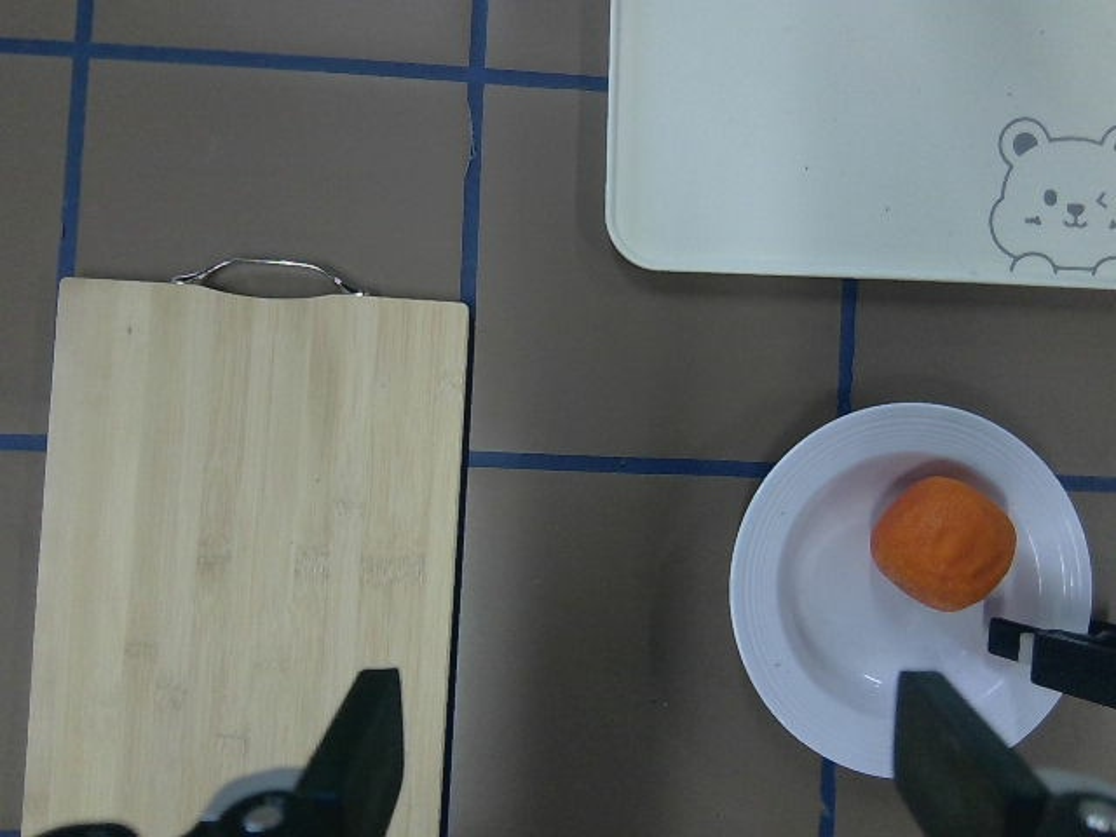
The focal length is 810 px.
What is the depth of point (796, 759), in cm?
50.9
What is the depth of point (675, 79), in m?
0.512
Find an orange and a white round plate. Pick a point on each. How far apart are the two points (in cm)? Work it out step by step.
Orange: at (944, 541), depth ≈ 46.2 cm
White round plate: at (827, 632), depth ≈ 50.3 cm
Offset in the image plane ≈ 8.2 cm
Depth offset = 50.3 - 46.2 = 4.1 cm
Distance = √(offset in the image plane² + depth offset²) = √(8.2² + 4.1²) = 9.2 cm
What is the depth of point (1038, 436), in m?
0.525
